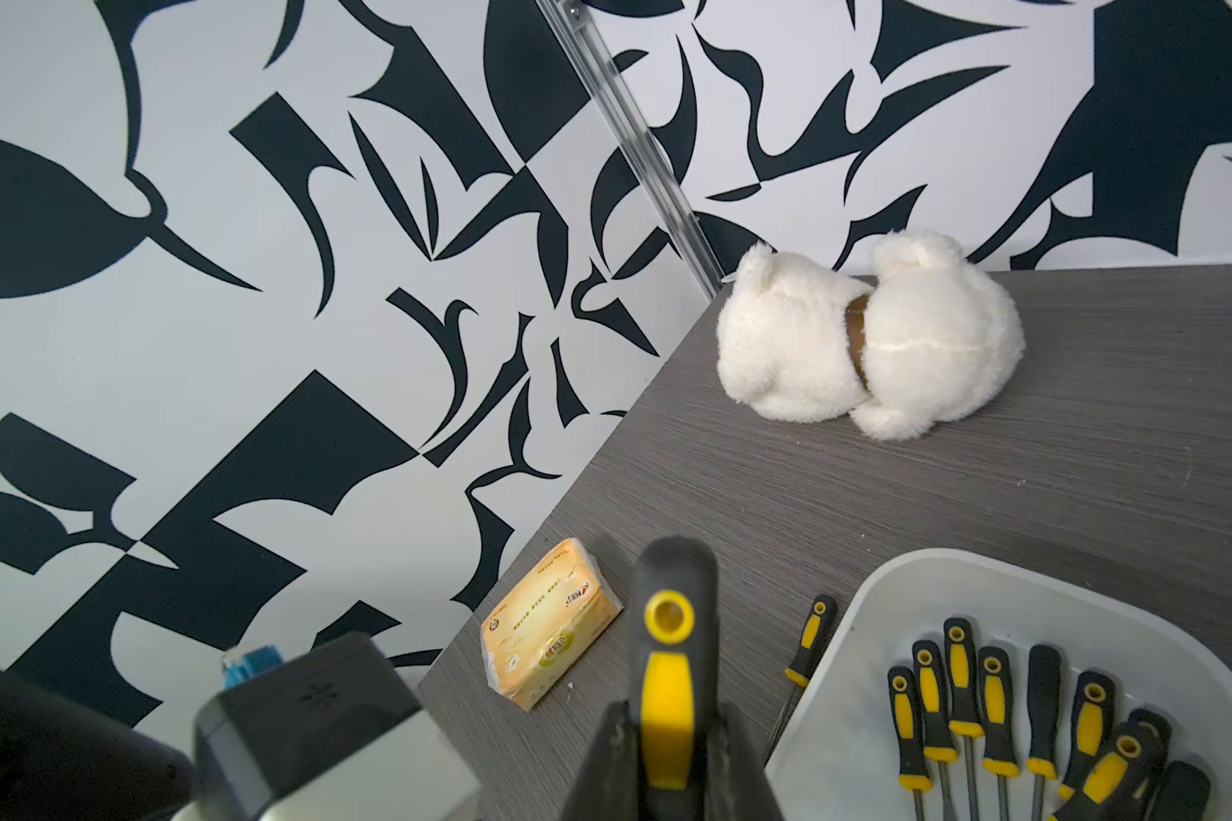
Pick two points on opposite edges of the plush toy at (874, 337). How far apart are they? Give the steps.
True size ≈ 22.4 cm
Endpoints: (719, 350), (1020, 325)
Apparent size = √((1020 − 719)² + (350 − 325)²) = 302 px
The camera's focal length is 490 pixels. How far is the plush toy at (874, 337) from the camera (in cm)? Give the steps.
Depth = focal length × true size ÷ apparent size = 490 × 22.4 ÷ 302 = 36.3 cm
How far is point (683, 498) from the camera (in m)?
0.535
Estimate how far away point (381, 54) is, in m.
0.500
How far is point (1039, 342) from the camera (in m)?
0.411
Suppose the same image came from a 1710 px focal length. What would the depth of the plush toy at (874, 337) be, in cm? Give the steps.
Depth = focal length × true size ÷ apparent size = 1710 × 22.4 ÷ 302 = 126.8 cm
